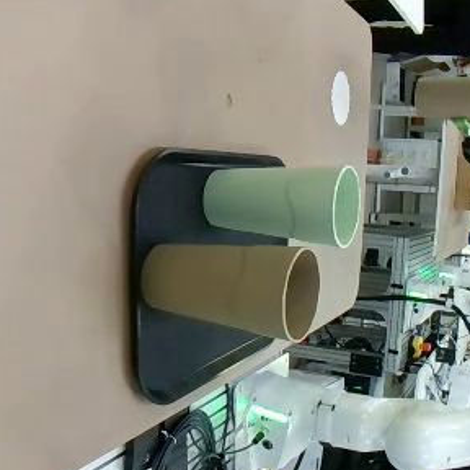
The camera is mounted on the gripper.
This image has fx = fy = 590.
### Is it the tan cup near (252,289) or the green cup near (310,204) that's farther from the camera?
The green cup.

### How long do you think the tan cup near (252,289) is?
17.0cm.

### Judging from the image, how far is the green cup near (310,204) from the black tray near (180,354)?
22.0cm.

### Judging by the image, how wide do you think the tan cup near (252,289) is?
7.0cm.

